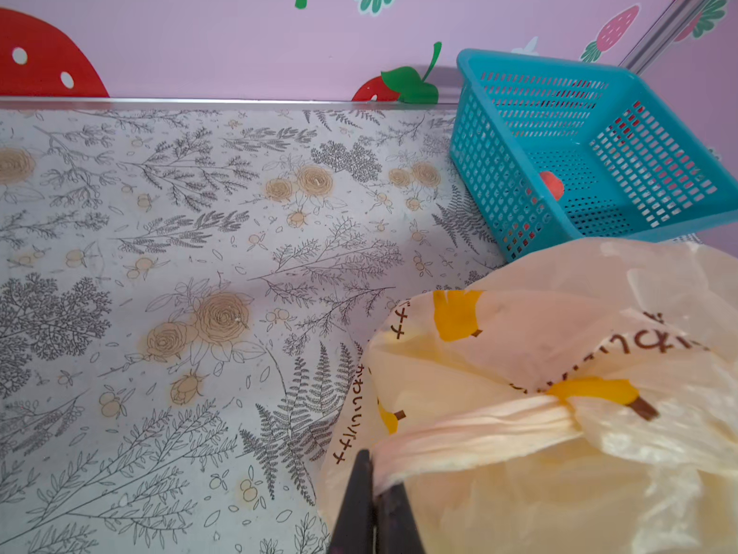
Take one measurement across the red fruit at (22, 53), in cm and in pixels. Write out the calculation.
Real size ≈ 7.3 cm
Opposite edges: (21, 95), (23, 14)
Apparent size = √((23 - 21)² + (95 - 14)²) = 81 px
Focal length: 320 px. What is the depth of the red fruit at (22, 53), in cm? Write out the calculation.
Depth = focal length · real size / apparent size = 320 · 7.3 / 81 = 28.8 cm
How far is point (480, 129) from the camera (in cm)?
35.2
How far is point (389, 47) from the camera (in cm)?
42.0
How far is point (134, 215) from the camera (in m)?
0.282
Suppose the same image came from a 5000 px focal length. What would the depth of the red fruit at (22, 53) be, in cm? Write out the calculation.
Depth = focal length · real size / apparent size = 5000 · 7.3 / 81 = 450.6 cm
